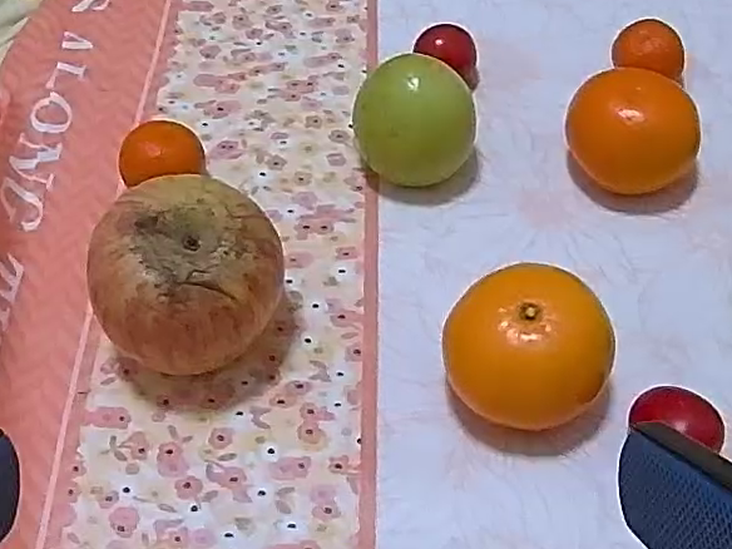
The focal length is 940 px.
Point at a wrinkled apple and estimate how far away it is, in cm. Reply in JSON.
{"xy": [186, 276], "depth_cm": 31.0}
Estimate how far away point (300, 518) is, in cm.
30.7
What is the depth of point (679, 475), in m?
0.12
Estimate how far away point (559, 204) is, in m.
0.39
